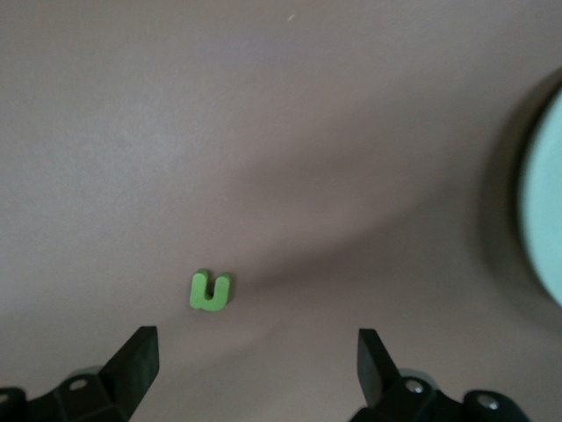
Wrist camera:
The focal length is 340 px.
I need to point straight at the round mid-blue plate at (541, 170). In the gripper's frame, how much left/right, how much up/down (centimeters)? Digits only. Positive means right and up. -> (16.7, 8.0)
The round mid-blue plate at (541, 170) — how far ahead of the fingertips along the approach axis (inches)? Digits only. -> 1.9
